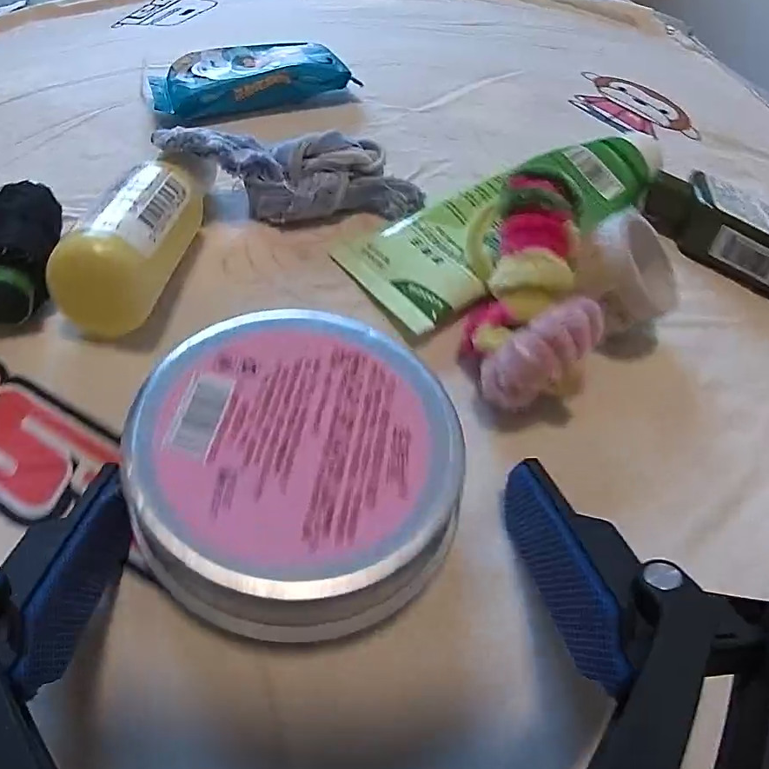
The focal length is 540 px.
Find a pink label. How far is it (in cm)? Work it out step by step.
Position in the image: (294, 462)
Edge pixels: (155, 460), (428, 432)
Apparent span = √((428 − 155)² + (460 − 432)²) = 274 px
Actual span ≈ 5.1 cm
Distance from the camera = focal length × actual span / apparent span = 540 × 5.1 / 274 = 10.1 cm
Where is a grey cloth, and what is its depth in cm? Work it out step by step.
Position in the image: (314, 174)
Edge pixels: (287, 227), (289, 139)
Apparent span = √((289 − 287)² + (227 − 139)²) = 88 px
Actual span ≈ 3.0 cm
Distance from the camera = focal length × actual span / apparent span = 540 × 3.0 / 88 = 18.4 cm
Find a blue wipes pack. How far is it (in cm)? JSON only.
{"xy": [251, 78], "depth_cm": 21.8}
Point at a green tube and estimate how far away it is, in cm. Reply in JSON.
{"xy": [440, 250], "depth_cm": 16.6}
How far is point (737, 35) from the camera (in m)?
0.932
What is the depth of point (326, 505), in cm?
8.8
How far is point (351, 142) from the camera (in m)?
0.176
